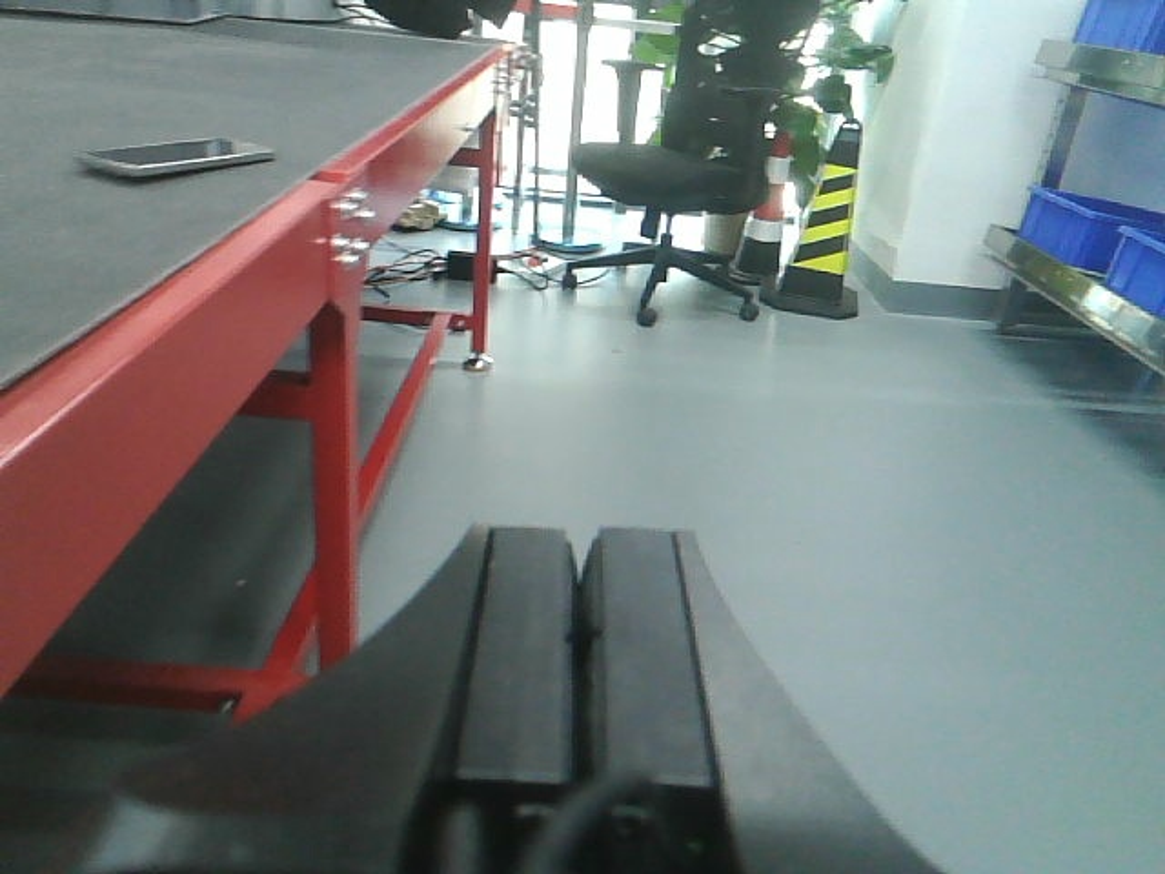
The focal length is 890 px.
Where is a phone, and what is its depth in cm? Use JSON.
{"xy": [175, 161], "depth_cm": 72.2}
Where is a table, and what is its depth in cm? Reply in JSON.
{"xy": [111, 417], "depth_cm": 42.2}
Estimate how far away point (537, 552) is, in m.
0.114
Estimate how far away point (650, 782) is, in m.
0.077
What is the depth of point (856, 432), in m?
2.203
